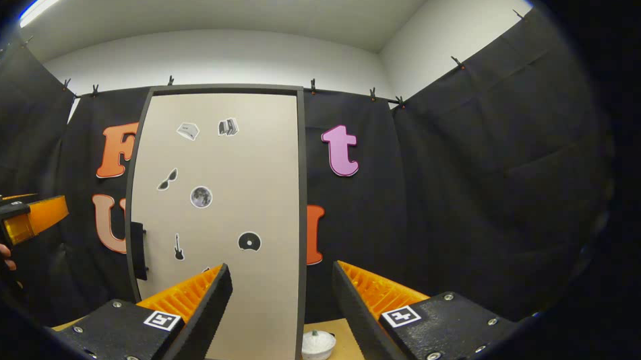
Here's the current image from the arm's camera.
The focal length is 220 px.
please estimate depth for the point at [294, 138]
18.0 inches
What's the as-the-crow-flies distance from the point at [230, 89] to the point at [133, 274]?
21.2 inches
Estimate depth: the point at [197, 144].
15.4 inches
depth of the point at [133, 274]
11.4 inches
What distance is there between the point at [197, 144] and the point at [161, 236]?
9.3 inches
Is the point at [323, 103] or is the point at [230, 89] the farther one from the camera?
the point at [323, 103]
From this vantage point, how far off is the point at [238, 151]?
16.4 inches
